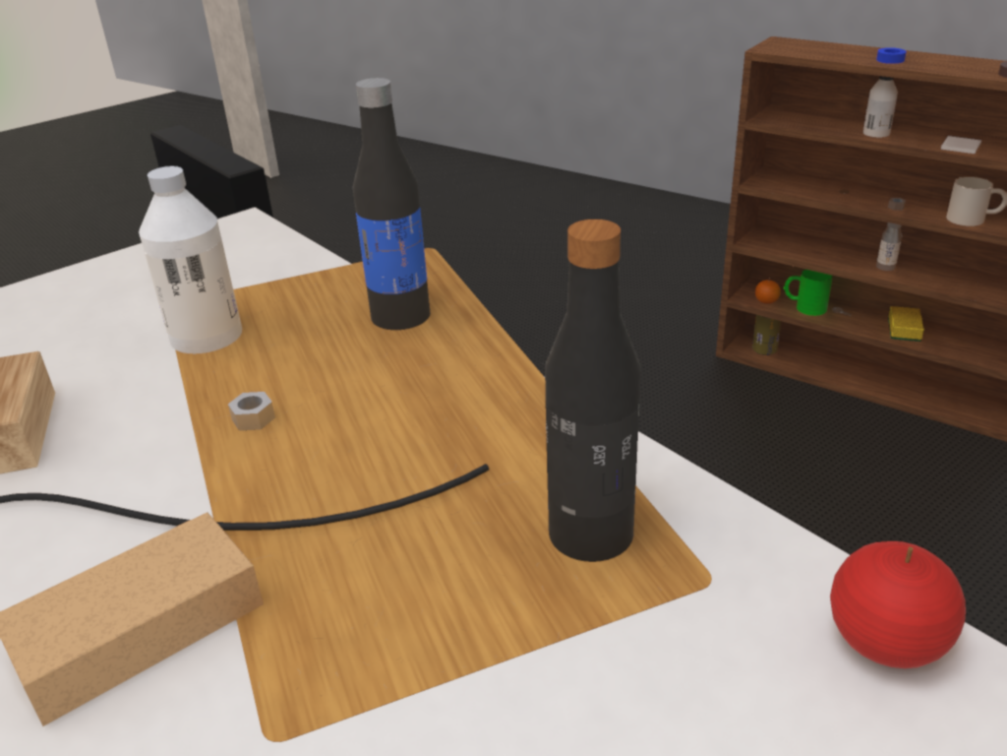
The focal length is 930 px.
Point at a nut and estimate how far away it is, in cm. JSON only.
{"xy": [252, 410], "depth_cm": 77.1}
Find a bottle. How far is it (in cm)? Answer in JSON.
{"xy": [388, 217], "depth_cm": 84.3}
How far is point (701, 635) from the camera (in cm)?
57.5
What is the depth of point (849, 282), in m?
2.376
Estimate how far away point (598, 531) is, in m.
0.616
